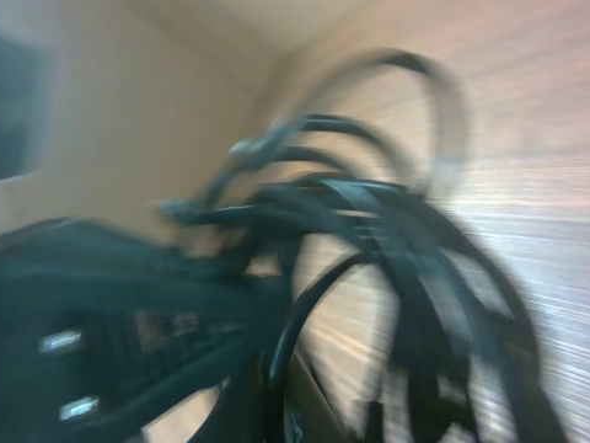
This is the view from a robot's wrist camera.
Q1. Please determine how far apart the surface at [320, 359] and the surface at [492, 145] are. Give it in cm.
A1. approx. 25.1 centimeters

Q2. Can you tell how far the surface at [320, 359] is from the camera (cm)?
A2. approx. 39.2 centimeters

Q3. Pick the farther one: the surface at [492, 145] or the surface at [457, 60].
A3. the surface at [457, 60]

